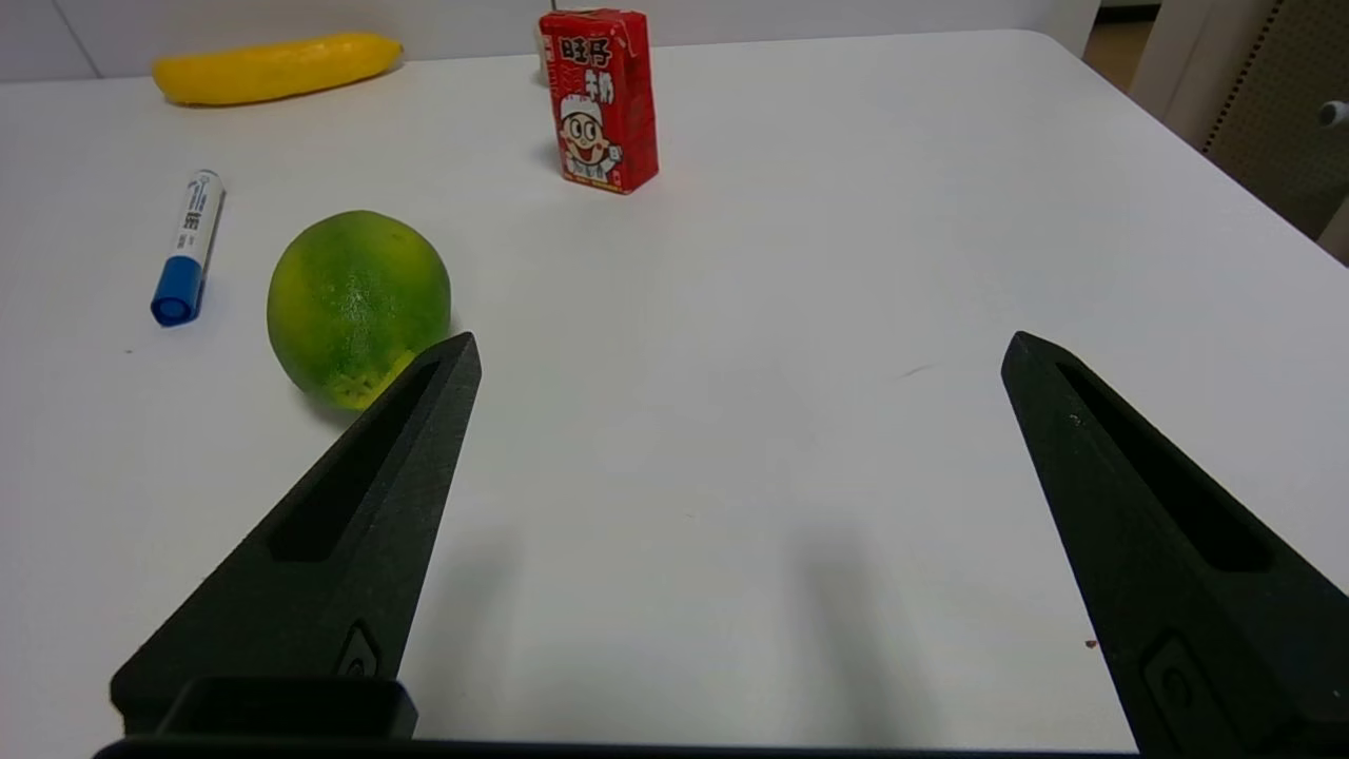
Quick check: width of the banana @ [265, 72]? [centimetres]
It measures about 3.8 centimetres.

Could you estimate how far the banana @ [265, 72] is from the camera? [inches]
Looks like 19.9 inches.

